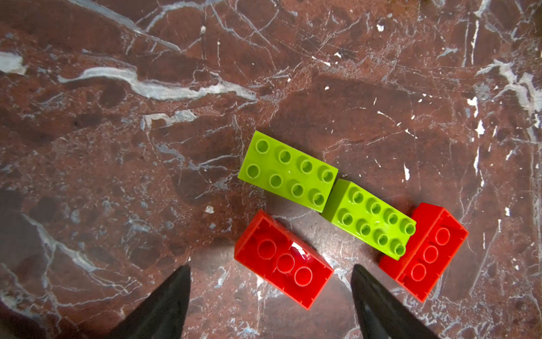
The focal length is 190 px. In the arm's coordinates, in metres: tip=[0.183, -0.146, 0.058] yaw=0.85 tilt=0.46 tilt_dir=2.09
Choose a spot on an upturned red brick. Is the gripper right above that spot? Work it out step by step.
Upturned red brick: pixel (283, 260)
Where the gripper would land: (260, 249)
Gap right in the image ~ 0.016 m
Gap up in the image ~ -0.010 m
Image right, in the arm's axes = (cos(yaw), sin(yaw)) = (cos(0.85), sin(0.85)) = (0.660, 0.751)
Image up, in the arm's axes = (-sin(yaw), cos(yaw)) = (-0.751, 0.660)
Move = gap right * image right + gap up * image up = 0.016 * (0.660, 0.751) + (-0.010) * (-0.751, 0.660) = (0.018, 0.005) m
Goal = tip + move = (0.183, -0.146) + (0.018, 0.005) = (0.201, -0.141) m
Distance to move = sqrt(0.018**2 + 0.005**2) = 0.019 m
Lined up (within 0.02 m)? 0.019 < 0.02, so yes
